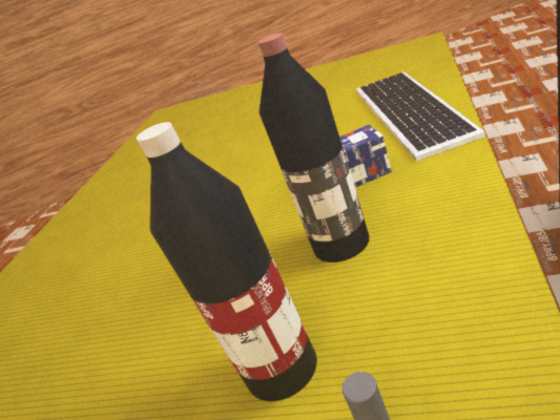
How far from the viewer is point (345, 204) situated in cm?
62.8

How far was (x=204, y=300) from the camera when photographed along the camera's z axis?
44.0cm

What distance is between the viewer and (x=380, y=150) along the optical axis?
80.0 cm

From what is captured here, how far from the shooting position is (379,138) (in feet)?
2.589

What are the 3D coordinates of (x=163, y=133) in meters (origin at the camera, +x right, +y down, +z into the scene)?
(-0.092, -0.060, 0.384)

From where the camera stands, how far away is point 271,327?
0.464 metres

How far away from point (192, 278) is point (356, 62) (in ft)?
3.795

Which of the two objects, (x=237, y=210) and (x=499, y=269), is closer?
(x=237, y=210)

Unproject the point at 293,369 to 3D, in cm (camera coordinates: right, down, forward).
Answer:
(1.5, 16.9, 49.7)

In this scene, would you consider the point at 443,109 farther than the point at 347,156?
Yes

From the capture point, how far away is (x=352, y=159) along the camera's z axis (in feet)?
2.613

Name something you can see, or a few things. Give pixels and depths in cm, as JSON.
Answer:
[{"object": "cylinder", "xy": [369, 413], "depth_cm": 38.6}, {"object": "keyboard", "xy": [418, 117], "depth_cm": 93.2}, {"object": "bottle", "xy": [226, 268], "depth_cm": 41.8}]

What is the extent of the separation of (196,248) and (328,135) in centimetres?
25.4

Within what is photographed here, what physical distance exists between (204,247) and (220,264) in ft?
0.073

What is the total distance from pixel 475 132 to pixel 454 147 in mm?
44

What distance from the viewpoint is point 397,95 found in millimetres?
1067

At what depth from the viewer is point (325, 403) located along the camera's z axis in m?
0.488
